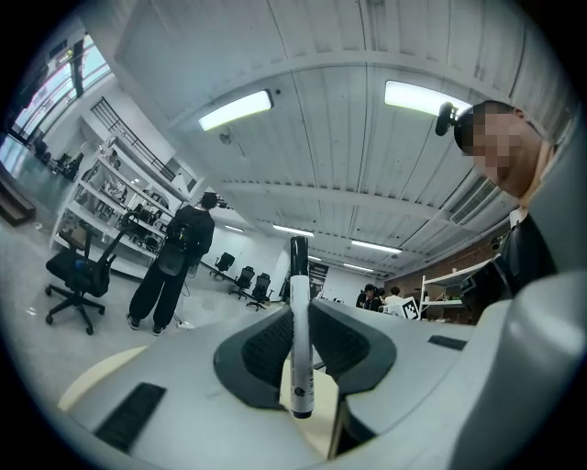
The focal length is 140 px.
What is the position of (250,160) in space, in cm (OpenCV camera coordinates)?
(-83.4, -136.2, 235.2)

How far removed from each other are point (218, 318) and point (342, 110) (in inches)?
159.28

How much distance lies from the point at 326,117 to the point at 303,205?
6.763 feet

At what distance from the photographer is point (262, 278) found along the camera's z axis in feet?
14.546

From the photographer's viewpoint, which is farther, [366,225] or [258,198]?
[258,198]

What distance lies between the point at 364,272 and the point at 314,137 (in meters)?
5.004

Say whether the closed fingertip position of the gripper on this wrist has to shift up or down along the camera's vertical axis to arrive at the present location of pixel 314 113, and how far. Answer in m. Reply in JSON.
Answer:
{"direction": "up", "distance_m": 1.430}

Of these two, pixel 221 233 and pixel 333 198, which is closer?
pixel 333 198

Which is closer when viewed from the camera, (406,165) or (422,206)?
(406,165)

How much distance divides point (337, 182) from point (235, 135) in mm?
1876

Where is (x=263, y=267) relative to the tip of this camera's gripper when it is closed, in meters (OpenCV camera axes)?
(-1.170, 1.215, 4.801)

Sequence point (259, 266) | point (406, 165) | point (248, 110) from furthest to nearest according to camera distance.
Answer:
point (259, 266)
point (406, 165)
point (248, 110)

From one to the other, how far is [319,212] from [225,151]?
2.440m

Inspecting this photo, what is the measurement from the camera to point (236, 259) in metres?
5.097

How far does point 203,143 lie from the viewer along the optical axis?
7.178 ft

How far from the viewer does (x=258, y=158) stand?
89.37 inches

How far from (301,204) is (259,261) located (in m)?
2.881

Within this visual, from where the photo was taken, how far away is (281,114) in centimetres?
140.3

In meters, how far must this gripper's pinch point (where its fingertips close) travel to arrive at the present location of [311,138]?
2.007

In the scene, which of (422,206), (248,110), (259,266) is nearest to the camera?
(248,110)

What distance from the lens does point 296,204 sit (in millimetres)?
3281

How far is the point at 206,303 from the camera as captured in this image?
2.848 metres

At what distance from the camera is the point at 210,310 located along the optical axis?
8.591 ft

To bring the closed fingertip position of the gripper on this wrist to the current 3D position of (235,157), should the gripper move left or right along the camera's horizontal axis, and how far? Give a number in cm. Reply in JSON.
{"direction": "left", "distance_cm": 118.2}

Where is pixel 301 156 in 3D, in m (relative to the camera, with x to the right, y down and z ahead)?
(0.088, -1.172, 1.965)

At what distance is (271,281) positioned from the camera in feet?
15.415

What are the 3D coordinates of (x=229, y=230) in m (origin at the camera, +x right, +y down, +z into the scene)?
(-2.729, -0.087, 5.437)
